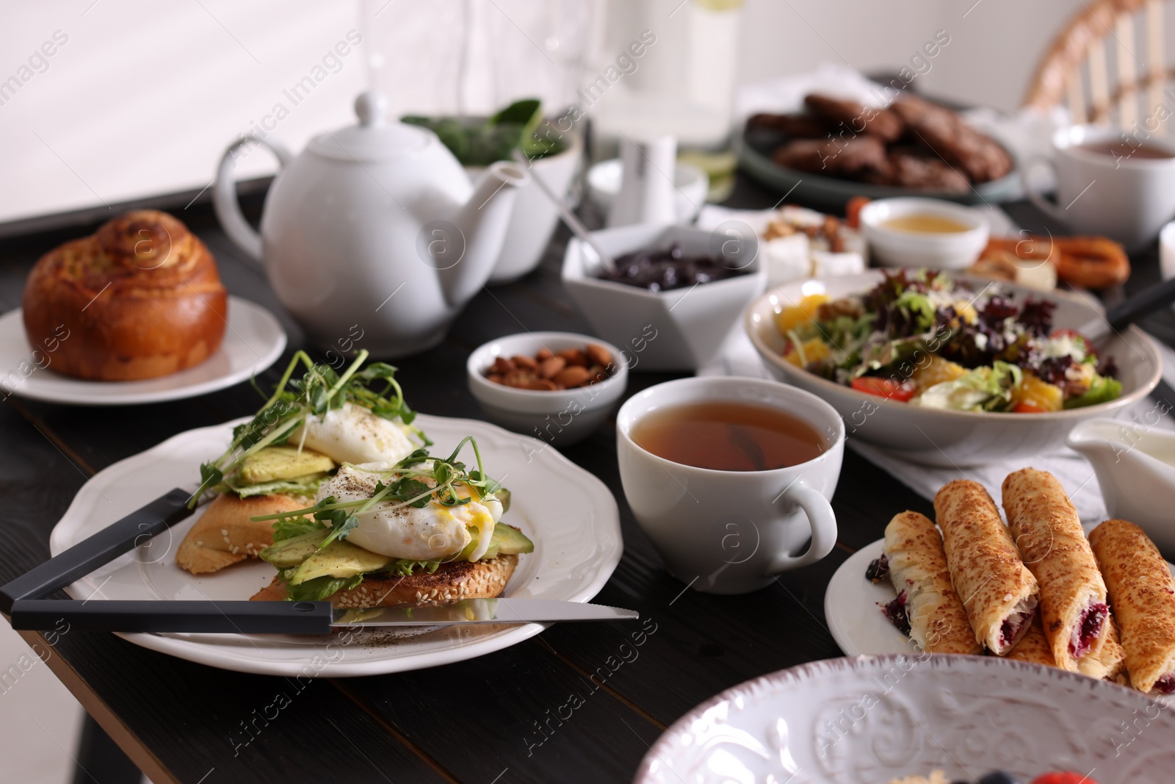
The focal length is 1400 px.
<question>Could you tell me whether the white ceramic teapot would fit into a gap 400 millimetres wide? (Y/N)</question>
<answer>Y</answer>
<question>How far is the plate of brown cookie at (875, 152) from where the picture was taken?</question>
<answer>That's 1192 millimetres.</answer>
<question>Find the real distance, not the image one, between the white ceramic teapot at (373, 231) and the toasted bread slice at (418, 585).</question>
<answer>Around 304 millimetres.</answer>
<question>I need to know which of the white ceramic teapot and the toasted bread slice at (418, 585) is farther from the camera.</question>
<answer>The farther one is the white ceramic teapot.</answer>
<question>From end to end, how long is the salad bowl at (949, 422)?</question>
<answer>Roughly 213 millimetres.</answer>
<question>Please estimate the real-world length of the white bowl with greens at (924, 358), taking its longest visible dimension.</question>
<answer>Roughly 237 millimetres at its longest.</answer>
